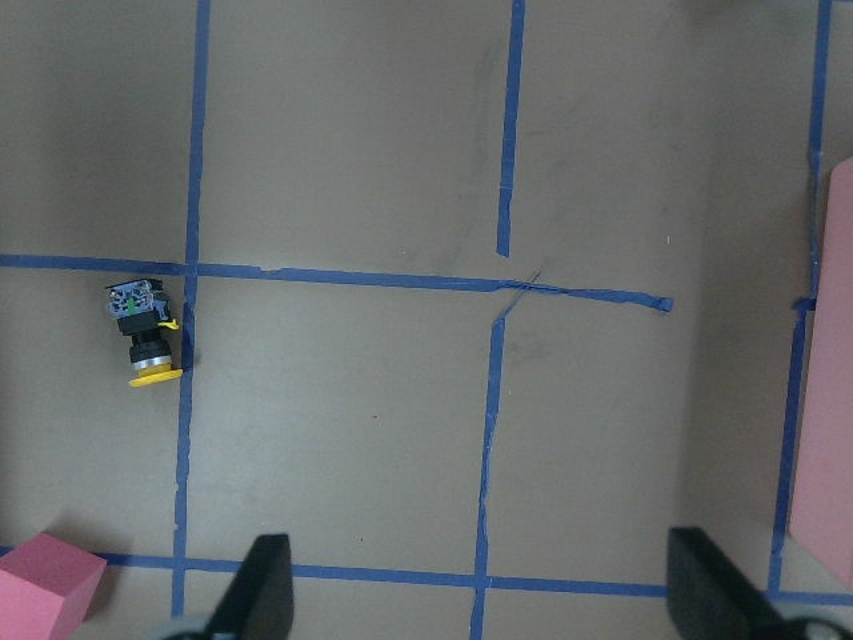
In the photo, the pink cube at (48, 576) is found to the left of the gripper.
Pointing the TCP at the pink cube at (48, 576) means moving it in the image down.
